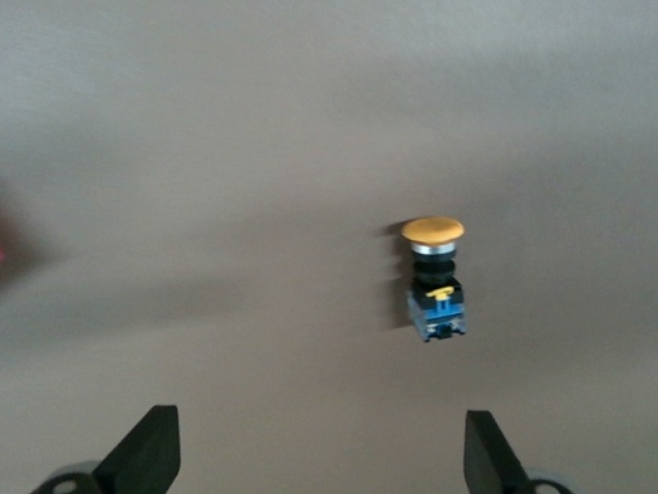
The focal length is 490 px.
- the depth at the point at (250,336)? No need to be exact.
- about 34 centimeters
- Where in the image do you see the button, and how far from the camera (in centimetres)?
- (436,278), 31 centimeters
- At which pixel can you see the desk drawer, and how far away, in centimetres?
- desk drawer not visible
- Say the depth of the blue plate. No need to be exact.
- not in frame
